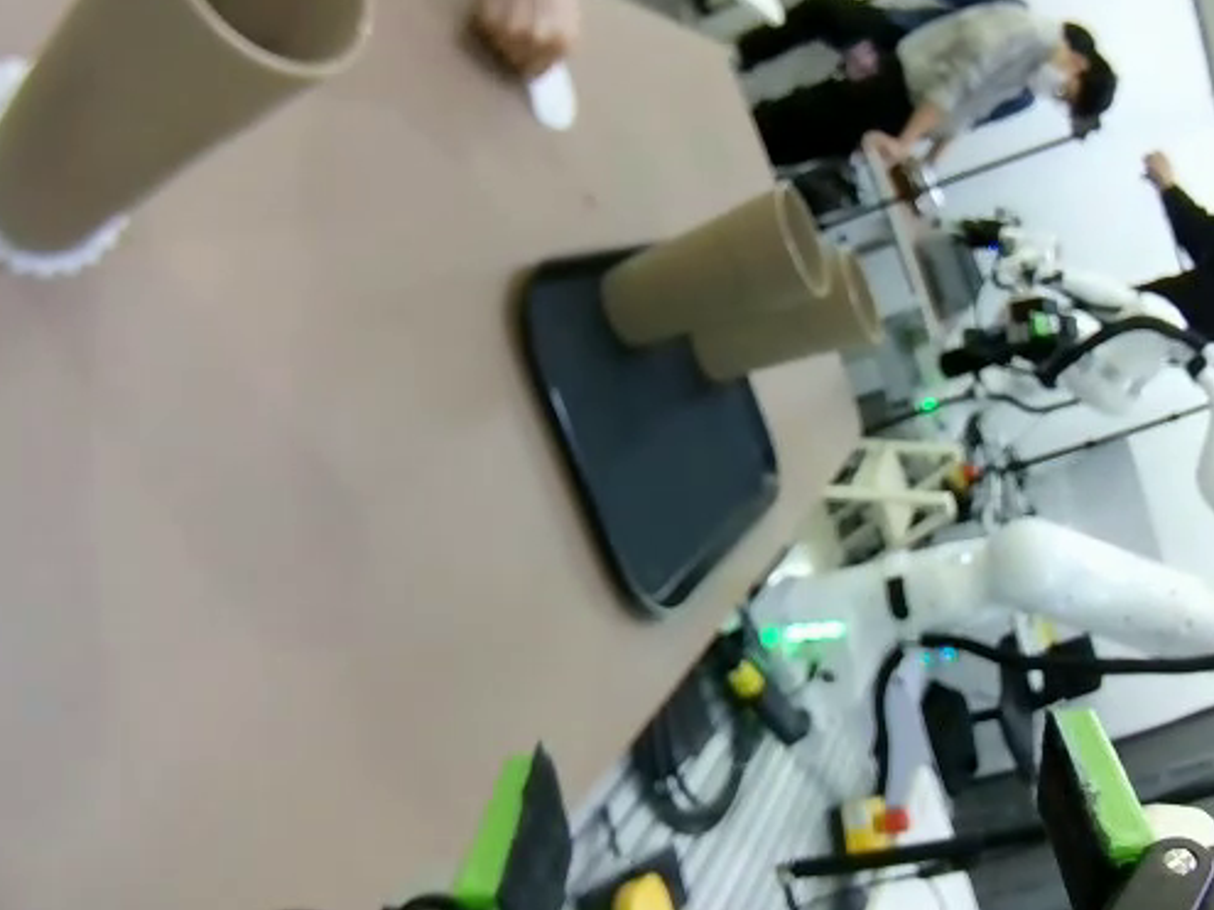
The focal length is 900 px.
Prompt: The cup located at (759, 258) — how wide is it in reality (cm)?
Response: About 7.0 cm across.

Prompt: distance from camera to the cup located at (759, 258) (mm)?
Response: Around 618 mm.

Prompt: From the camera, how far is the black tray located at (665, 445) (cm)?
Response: Roughly 70.5 cm.

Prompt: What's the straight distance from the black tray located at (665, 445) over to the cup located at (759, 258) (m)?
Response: The distance is about 0.173 m.

